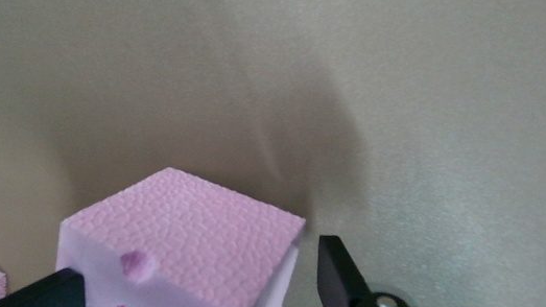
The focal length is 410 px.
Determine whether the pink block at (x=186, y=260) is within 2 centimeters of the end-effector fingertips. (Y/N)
N
